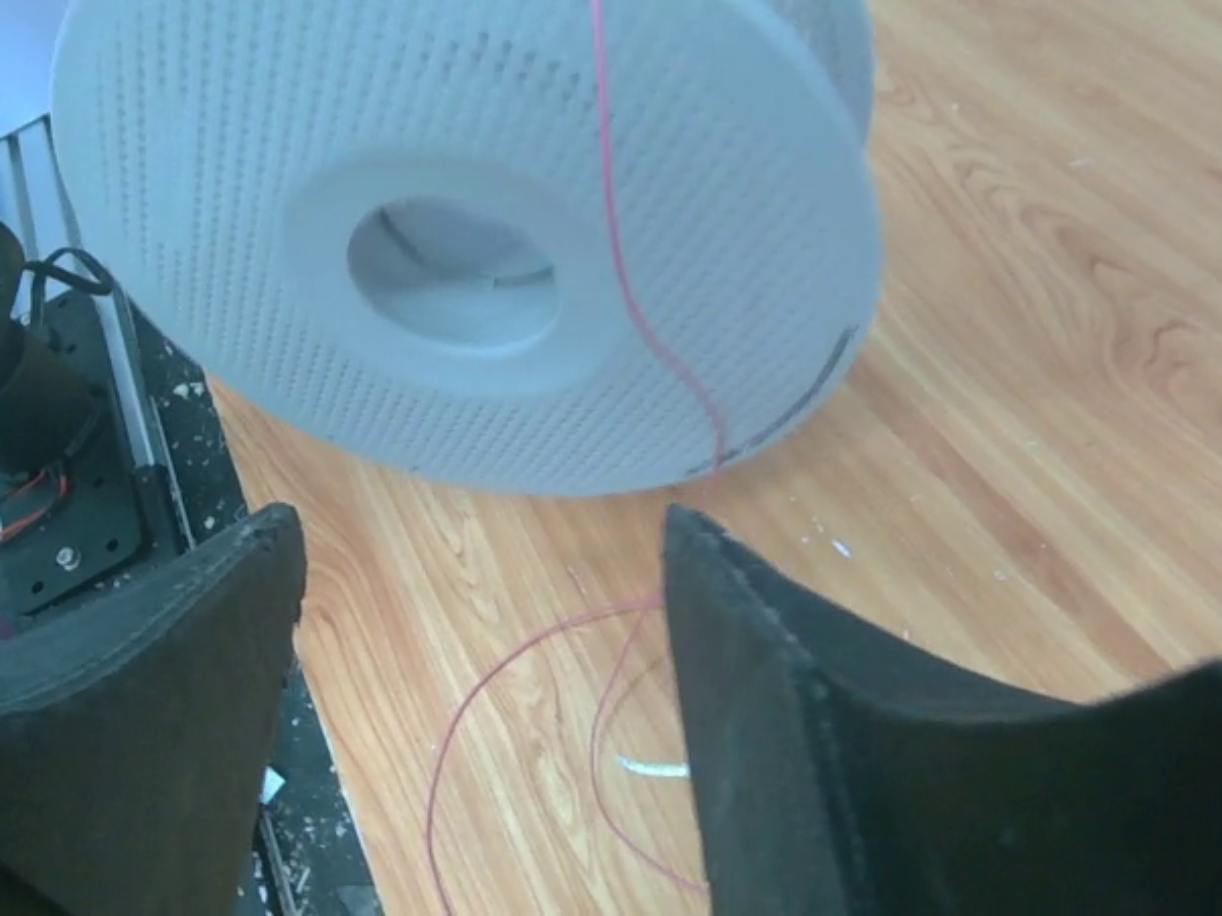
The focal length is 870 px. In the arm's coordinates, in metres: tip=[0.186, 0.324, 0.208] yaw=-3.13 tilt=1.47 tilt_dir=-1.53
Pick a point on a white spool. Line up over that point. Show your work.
White spool: pixel (325, 90)
Going straight down, the gripper lands at: (630, 773)
Gap right in the image ≈ -0.022 m
Gap up in the image ≈ 0.077 m
Image right, in the arm's axes = (cos(yaw), sin(yaw)) = (cos(-3.13), sin(-3.13)) = (-1.000, -0.012)
Image up, in the arm's axes = (-sin(yaw), cos(yaw)) = (0.012, -1.000)
Move = gap right × image right + gap up × image up = -0.022 × (-1.000, -0.012) + 0.077 × (0.012, -1.000) = (0.023, -0.077) m
New position = tip + move = (0.186, 0.324) + (0.023, -0.077) = (0.209, 0.247) m
Distance to move = √(0.023² + (-0.077)²) = 0.080 m
Lined up to begin with (within 0.02 m)? 0.080 ≥ 0.02, so no
